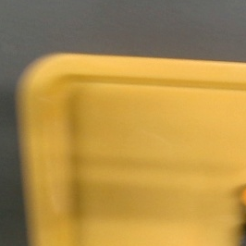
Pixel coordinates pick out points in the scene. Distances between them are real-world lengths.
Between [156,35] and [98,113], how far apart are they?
7.8cm

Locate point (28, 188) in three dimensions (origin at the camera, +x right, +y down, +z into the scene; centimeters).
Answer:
(-8.5, 5.9, 33.1)

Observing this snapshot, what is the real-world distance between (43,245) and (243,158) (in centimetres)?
18.6

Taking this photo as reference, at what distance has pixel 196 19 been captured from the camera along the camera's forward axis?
10.69 inches

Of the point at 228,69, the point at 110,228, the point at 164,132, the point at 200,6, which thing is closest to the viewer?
the point at 228,69

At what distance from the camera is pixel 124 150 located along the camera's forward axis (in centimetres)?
30.4

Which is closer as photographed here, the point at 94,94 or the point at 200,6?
the point at 200,6

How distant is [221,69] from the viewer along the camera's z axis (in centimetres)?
24.9

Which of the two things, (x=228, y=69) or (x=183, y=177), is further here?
(x=183, y=177)

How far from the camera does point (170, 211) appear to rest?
1.023 ft

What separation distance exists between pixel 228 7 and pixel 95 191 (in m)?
0.187

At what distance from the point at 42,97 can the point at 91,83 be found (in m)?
0.041

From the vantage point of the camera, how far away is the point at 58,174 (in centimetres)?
30.6

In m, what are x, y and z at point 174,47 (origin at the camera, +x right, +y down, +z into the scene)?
(0.040, -0.058, 0.279)

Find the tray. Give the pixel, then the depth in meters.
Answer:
[142, 201], 0.313 meters

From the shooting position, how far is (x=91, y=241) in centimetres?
33.1

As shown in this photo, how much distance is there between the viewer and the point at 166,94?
28.7 centimetres

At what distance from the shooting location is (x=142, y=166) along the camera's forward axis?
30.5 cm
